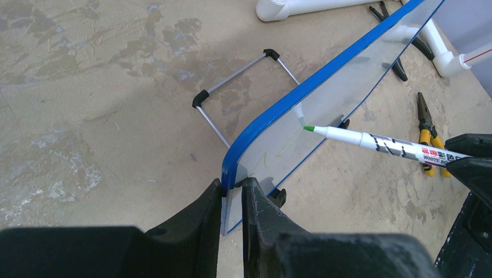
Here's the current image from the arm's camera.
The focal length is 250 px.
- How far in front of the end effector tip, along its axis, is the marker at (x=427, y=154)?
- about 0.7 centimeters
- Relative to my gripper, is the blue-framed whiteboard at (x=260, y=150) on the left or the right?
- right
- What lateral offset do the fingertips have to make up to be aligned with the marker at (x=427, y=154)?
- right by 11.0 centimeters
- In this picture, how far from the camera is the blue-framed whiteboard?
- about 12.4 centimeters
